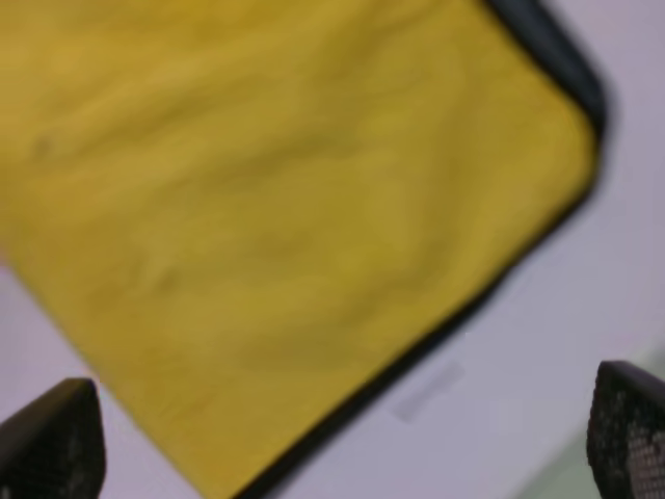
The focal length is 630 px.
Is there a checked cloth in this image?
no

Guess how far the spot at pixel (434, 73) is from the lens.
approx. 31.3cm

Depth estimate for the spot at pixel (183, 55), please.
approx. 29.8cm

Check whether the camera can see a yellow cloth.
yes

